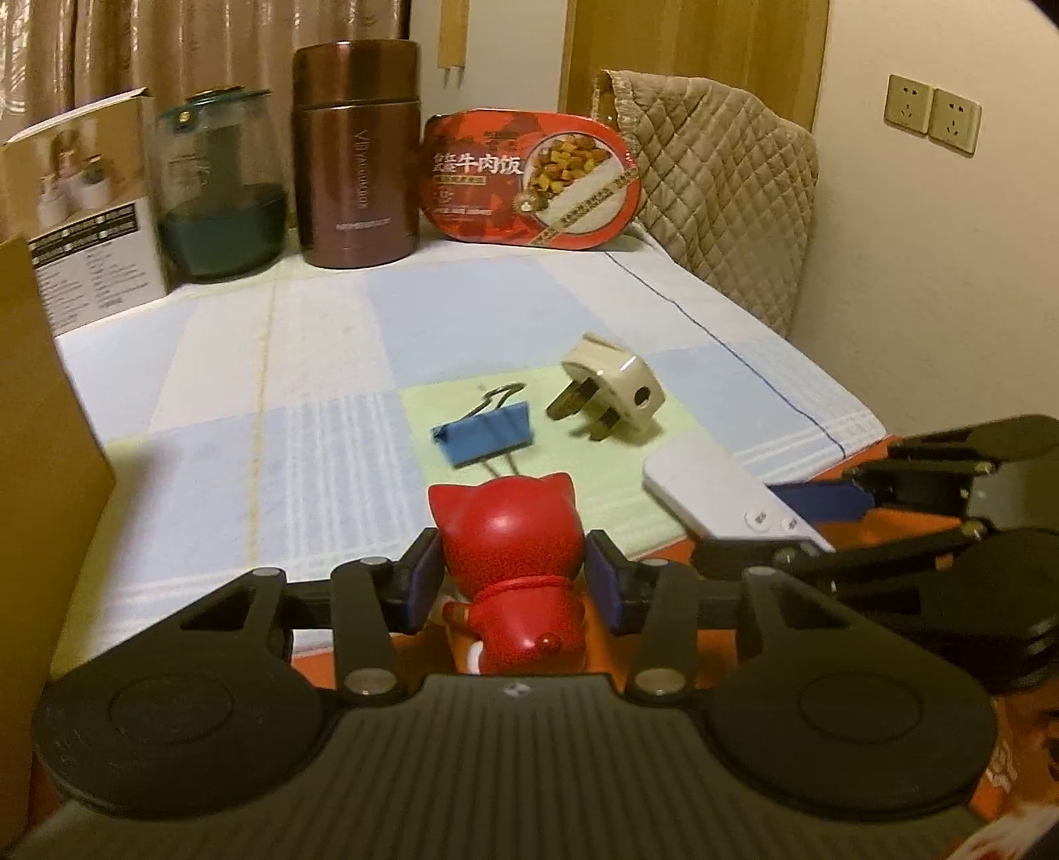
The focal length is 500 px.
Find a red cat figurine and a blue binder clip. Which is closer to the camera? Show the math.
Red cat figurine: pixel (513, 536), depth ~ 13.3 cm
Blue binder clip: pixel (483, 434), depth ~ 21.5 cm
Depths: 13.3 < 21.5
Closer: red cat figurine
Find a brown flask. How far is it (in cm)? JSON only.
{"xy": [355, 118], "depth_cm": 31.6}
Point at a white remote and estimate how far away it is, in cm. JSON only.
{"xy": [693, 475], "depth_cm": 19.4}
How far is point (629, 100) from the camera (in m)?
0.45
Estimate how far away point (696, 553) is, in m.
0.18
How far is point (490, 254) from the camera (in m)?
0.42
